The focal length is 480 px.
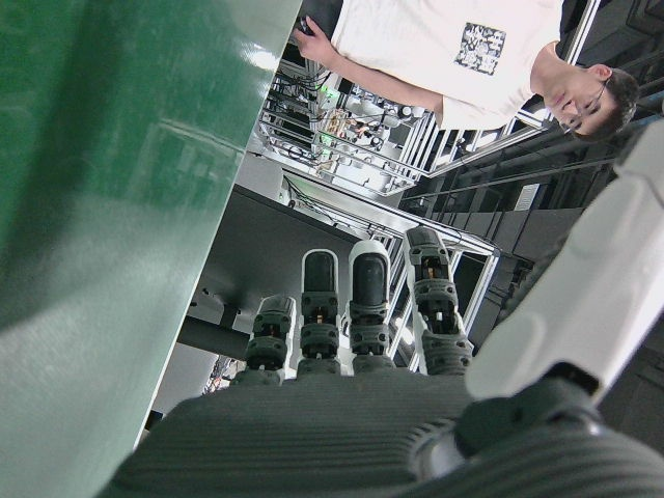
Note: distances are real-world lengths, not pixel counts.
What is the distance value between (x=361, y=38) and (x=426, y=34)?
6.80 inches

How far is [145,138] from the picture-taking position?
0.135 m

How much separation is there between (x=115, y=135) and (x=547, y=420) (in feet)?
0.358

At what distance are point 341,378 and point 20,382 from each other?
8.0 cm

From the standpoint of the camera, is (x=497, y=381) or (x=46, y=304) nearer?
(x=497, y=381)

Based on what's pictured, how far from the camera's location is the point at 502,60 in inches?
52.47

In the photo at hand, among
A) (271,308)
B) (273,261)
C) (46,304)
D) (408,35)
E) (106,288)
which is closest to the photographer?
(46,304)

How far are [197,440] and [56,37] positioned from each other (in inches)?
2.83

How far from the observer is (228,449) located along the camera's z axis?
76 millimetres

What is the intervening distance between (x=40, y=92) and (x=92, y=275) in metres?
0.064

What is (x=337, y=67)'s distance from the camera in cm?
135.0

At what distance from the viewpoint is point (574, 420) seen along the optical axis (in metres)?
0.063

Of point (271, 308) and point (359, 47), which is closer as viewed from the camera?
point (271, 308)

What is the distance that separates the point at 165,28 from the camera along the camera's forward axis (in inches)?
4.73

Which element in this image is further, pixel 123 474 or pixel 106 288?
pixel 106 288

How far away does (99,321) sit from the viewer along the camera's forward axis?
15.4 cm

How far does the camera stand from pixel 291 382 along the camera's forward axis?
96mm

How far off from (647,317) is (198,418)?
0.239 ft

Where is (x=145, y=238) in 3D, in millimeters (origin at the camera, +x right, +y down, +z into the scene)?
(-65, -5, 168)

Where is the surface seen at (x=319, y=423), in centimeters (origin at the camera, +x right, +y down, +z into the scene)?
(-0.2, 2.9, 8.1)

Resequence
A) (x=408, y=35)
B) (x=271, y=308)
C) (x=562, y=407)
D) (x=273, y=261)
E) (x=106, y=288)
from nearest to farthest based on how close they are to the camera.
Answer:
(x=562, y=407)
(x=106, y=288)
(x=271, y=308)
(x=273, y=261)
(x=408, y=35)

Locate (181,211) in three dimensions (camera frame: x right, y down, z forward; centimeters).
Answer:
(-6.5, -1.8, 20.4)

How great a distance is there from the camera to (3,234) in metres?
0.088
